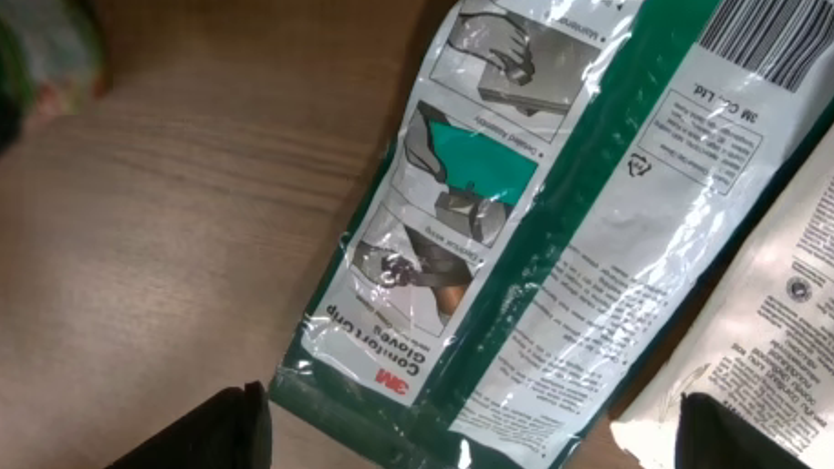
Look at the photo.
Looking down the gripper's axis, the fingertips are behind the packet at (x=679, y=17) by 124 mm.
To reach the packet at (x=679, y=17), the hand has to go right.
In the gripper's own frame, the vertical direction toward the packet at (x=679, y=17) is up.
